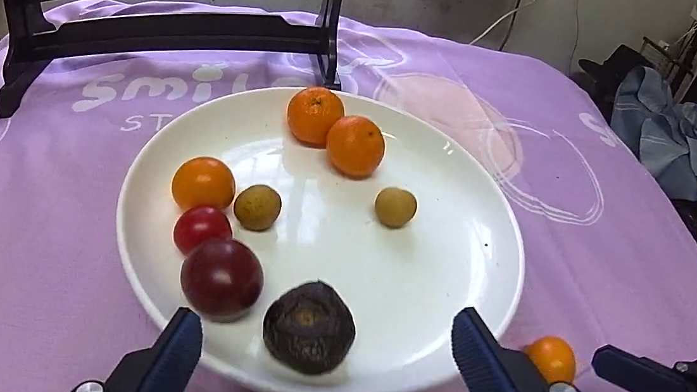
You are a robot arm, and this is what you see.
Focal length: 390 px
**Between the dark wrinkled fruit at (309, 327) and the small yellow-green fruit at (396, 207), which one has the shorter length in reality?**
The small yellow-green fruit

**The dark wrinkled fruit at (309, 327): which way does the black framed screen have to move to get there, right or left?**
Right

**which direction in depth does the black framed screen travel to get to the white plate at (395, 278): farther from the camera or closer to it?**
Closer

**in the image, relative to the black framed screen, is the small yellow-green fruit at (396, 207) left or right?**
Right

**From the white plate at (395, 278) to the dark wrinkled fruit at (309, 327): what is the 3D move in camera-relative left/right, up/down and forward/back?**
0.050 metres to the left; 0.013 metres down; 0.058 metres back

